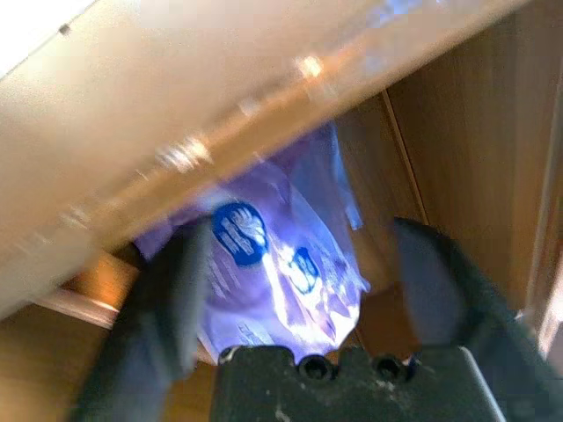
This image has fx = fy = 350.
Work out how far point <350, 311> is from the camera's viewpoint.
Approx. 17.4 cm
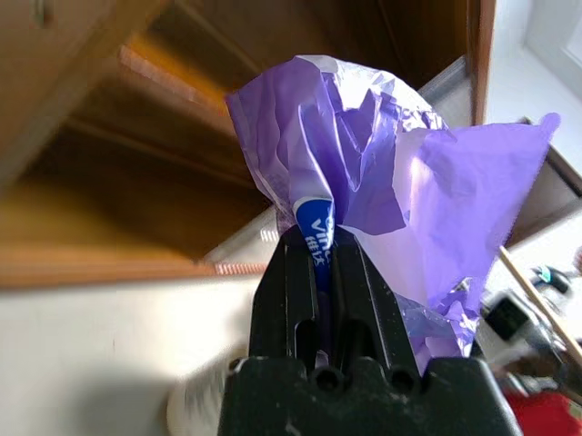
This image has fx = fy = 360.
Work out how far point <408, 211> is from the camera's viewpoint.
Approx. 12.3 cm
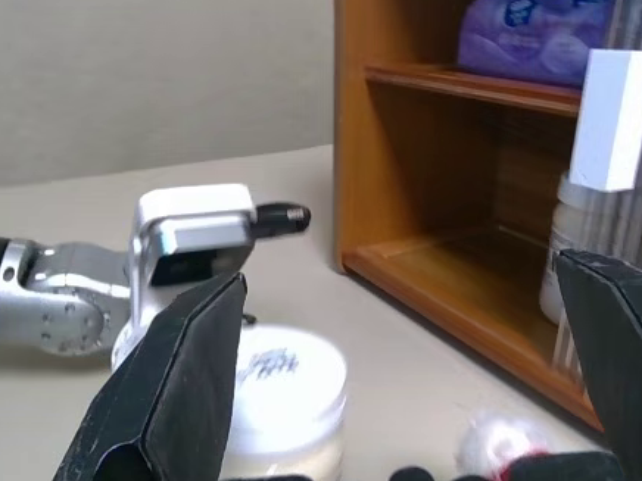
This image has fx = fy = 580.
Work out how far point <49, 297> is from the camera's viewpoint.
Approx. 29.0 cm
